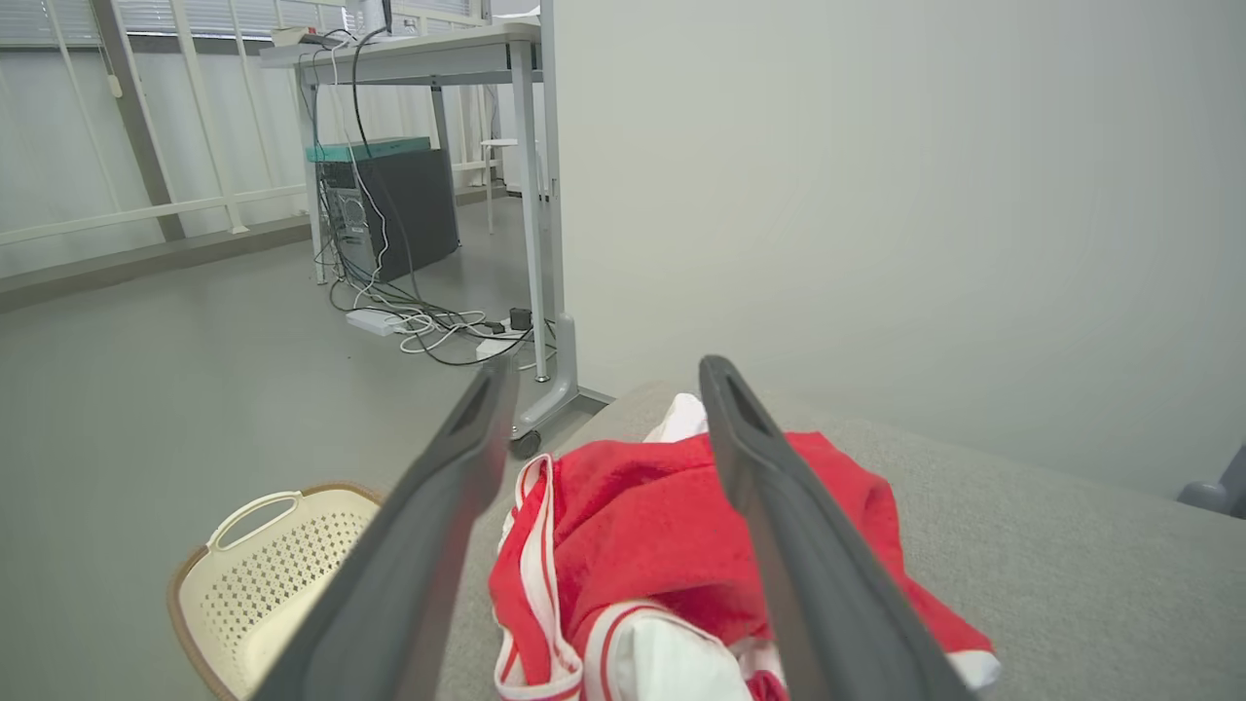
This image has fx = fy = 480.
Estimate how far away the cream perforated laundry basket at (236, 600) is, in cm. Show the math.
True size ≈ 25.7 cm
Edge pixels: (193, 664), (314, 486)
Size in the image = √((314 − 193)² + (664 − 486)²) = 215 px
Depth = focal length × true size ÷ size in the image = 480 × 25.7 ÷ 215 = 57.4 cm
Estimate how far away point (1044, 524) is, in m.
0.32
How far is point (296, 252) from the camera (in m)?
2.30
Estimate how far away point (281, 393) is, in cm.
121.5
